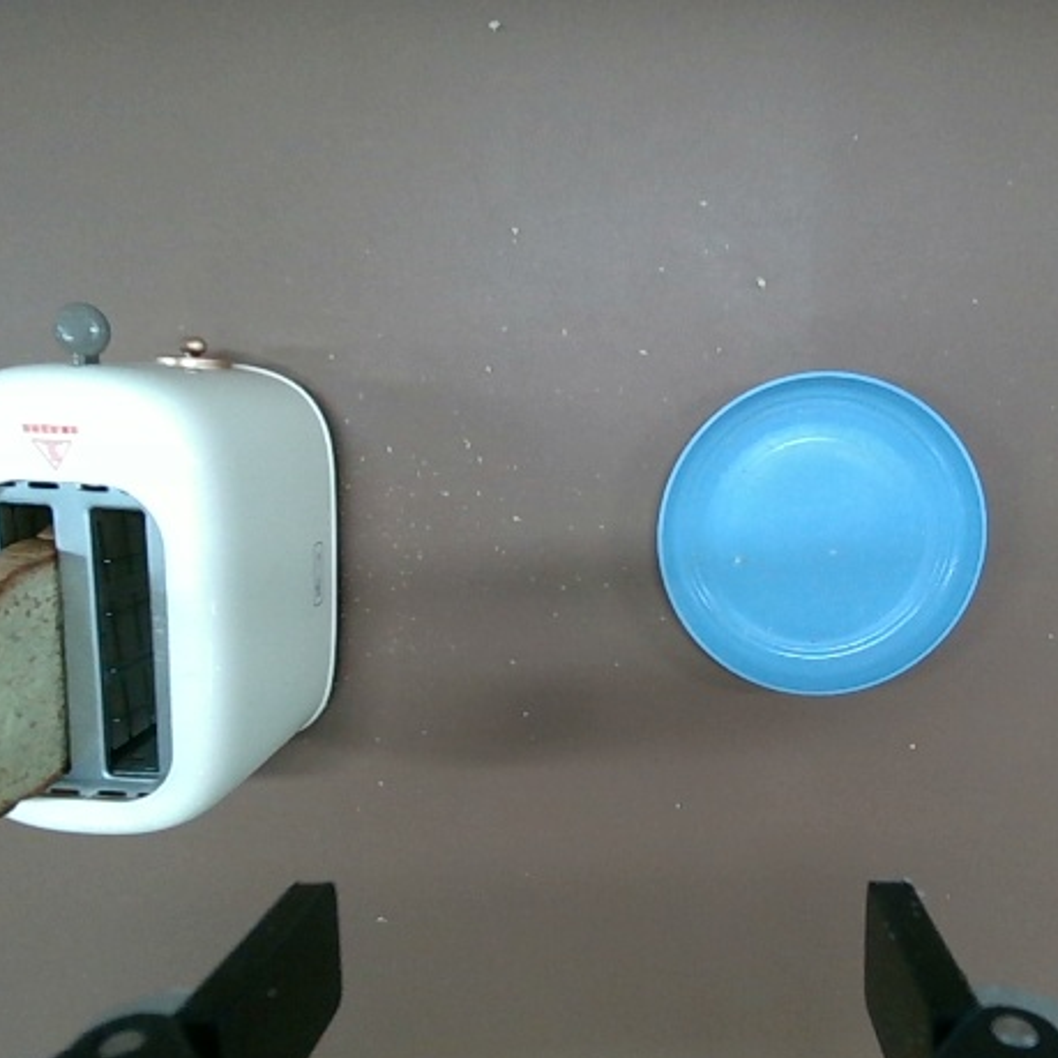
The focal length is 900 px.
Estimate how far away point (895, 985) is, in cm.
13.0
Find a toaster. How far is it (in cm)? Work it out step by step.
Position in the image: (180, 482)
Edges: (132, 365), (132, 830)
Size in pixels = 830 - 365 = 465 px
True size ≈ 21.8 cm
Depth = focal length * true size / size in pixels = 900 * 21.8 / 465 = 42.2 cm
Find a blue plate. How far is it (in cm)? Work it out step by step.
Position in the image: (821, 512)
Edges: (705, 650), (938, 417)
Size in pixels = sqrt((938 - 705)^2 + (650 - 417)^2) = 330 px
True size ≈ 19.8 cm
Depth = focal length * true size / size in pixels = 900 * 19.8 / 330 = 54.0 cm
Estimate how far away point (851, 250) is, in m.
0.531
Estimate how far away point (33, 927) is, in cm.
60.9
